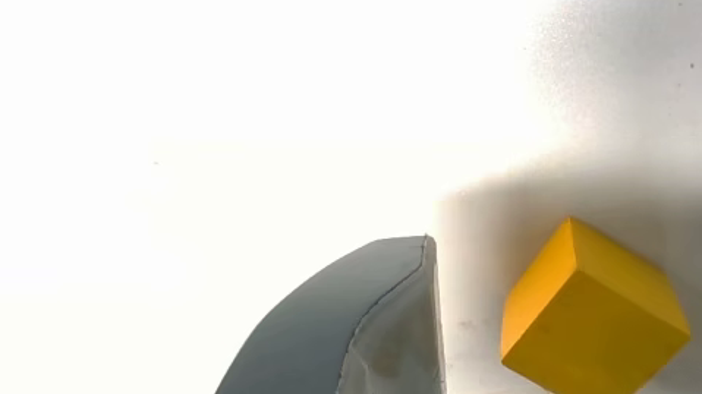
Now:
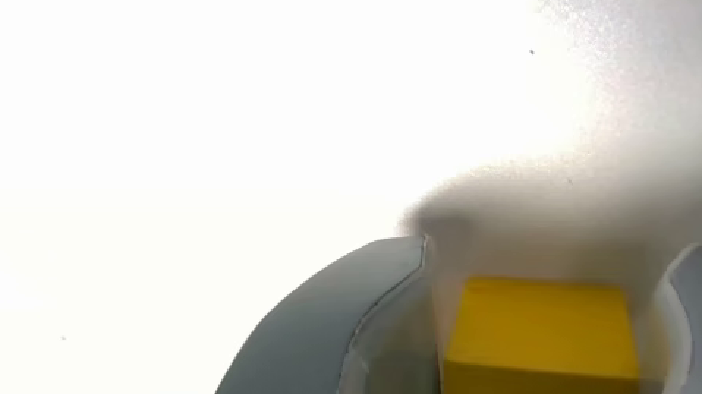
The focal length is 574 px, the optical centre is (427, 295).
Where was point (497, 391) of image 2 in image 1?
[600, 298]
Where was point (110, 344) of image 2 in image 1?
[203, 181]
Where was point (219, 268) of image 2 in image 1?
[353, 144]
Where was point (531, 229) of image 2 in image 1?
[627, 194]
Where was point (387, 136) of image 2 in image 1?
[556, 86]
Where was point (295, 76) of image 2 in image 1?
[508, 13]
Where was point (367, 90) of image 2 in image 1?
[559, 45]
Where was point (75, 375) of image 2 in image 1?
[147, 200]
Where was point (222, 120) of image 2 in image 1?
[426, 23]
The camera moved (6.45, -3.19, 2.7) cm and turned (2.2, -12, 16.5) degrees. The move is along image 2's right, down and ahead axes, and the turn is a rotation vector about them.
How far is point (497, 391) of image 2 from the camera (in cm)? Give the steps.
Match in image 1: (600, 298)
Lens distortion: small
With the camera's turn undone = (600, 298) rotated by (-2.2, 12, -16.5) degrees = (736, 249)
Parallax in x = 736 − 497 = 239 px
Pixels from centre = 736 − 427 = 309 px
Depth = (focal length × move right − pixels from centre × move ahead) ÷ parallax = (574 × 6.45 − 309 × 2.7) ÷ 239 = (3702.3 − 834.3) ÷ 239 = 2868 ÷ 239 = 12.0 cm
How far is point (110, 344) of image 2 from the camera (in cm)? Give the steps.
Match in image 1: (203, 181)
Lens distortion: small
With the camera's turn undone = (203, 181) rotated by (-2.2, 12, -16.5) degrees = (314, 257)
Parallax in x = 314 − 110 = 204 px
Pixels from centre = 314 − 427 = -113 px
Depth = (focal length × move right − pixels from centre × move ahead) ÷ parallax = (574 × 6.45 − (-113) × 2.7) ÷ 204 = (3702.3 − (-305.1)) ÷ 204 = 4007.4 ÷ 204 = 19.6 cm
